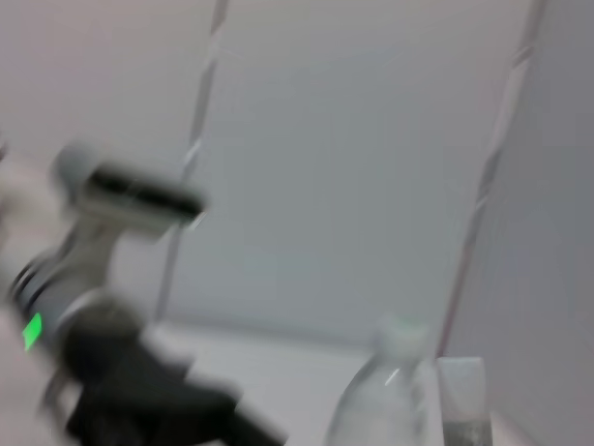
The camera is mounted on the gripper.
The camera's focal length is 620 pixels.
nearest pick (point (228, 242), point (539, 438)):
Point (539, 438)
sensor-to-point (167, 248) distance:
32 inches
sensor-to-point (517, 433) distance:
27 inches
